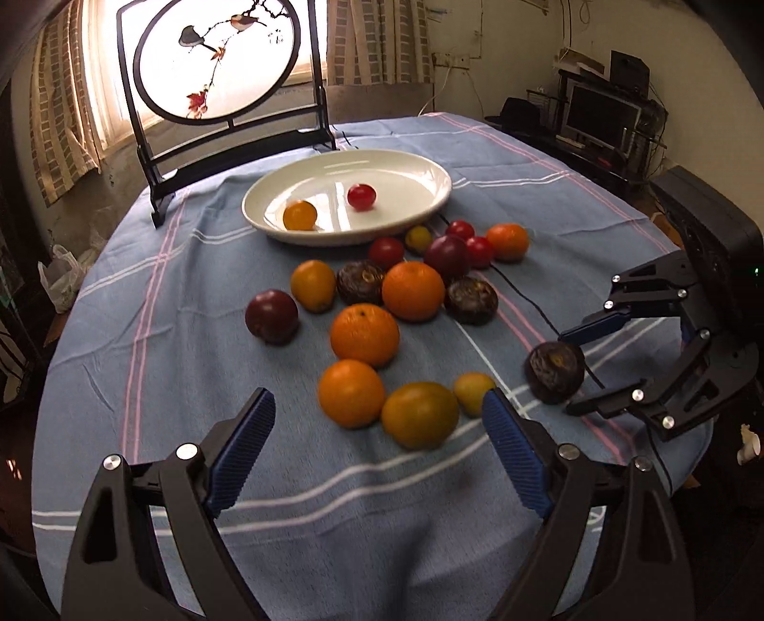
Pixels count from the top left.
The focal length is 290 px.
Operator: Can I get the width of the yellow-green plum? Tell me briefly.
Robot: My estimate is 3.9 centimetres.
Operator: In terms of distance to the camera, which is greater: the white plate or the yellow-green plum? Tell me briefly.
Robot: the white plate
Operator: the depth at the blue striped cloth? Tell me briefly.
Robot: Estimated at 25.3 centimetres.
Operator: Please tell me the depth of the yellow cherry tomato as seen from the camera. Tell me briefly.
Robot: It's 28.0 centimetres away.
